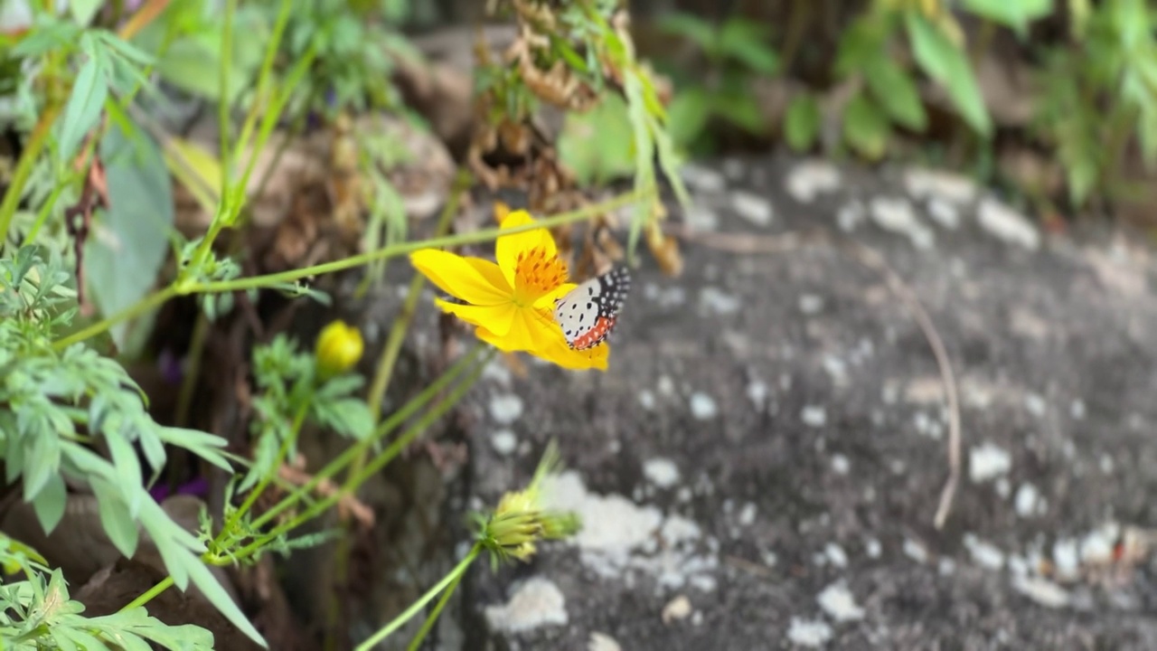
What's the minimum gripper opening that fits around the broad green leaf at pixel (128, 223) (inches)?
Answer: Approximately 0.9 inches.
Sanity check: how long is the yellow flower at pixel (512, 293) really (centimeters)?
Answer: 5.0 centimeters, roughly.
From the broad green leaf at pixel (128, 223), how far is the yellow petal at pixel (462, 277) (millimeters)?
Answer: My estimate is 176 millimeters.
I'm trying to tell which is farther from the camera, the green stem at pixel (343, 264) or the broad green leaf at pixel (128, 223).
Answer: The broad green leaf, I'd say.
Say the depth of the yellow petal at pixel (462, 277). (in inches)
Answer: Close to 14.9 inches.
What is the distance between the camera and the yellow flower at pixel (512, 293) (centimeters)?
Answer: The camera is 38.5 centimeters from the yellow flower at pixel (512, 293).
